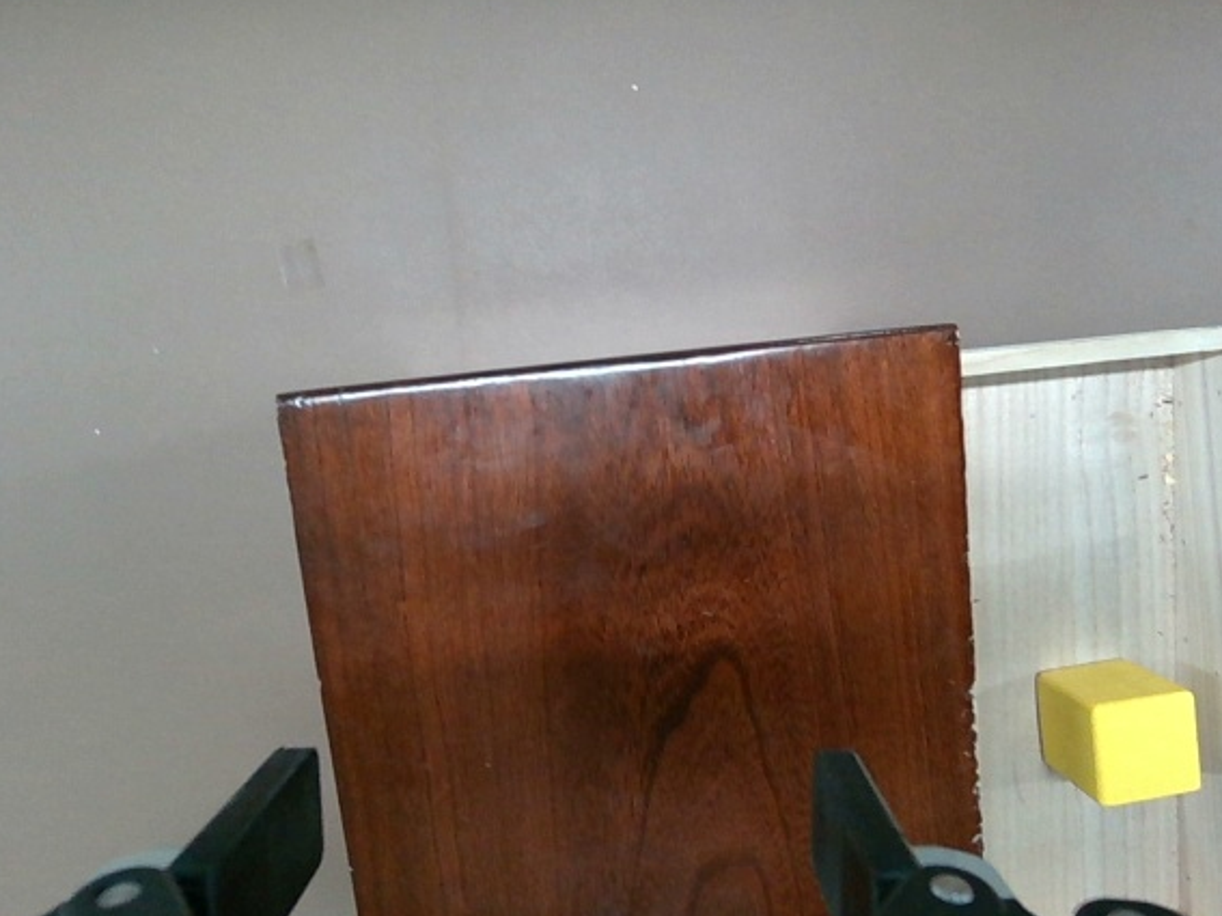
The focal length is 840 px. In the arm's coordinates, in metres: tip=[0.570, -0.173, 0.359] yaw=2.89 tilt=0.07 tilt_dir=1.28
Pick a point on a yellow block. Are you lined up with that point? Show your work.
Yellow block: pixel (1119, 733)
Where the gripper would land: (595, 563)
Gap right in the picture: about 0.235 m
Gap up in the picture: about -0.098 m
Picture right, in the arm's axes = (cos(yaw), sin(yaw)) = (cos(2.89), sin(2.89)) = (-0.969, 0.249)
Picture up, in the arm's axes = (-sin(yaw), cos(yaw)) = (-0.249, -0.969)
Move = gap right * picture right + gap up * picture up = 0.235 * (-0.969, 0.249) + (-0.098) * (-0.249, -0.969) = (-0.203, 0.153) m
New position = tip + move = (0.570, -0.173) + (-0.203, 0.153) = (0.367, -0.020) m
Distance to move = sqrt((-0.203)^2 + 0.153^2) = 0.254 m
Lined up (within 0.02 m)? 0.254 >= 0.02, so no
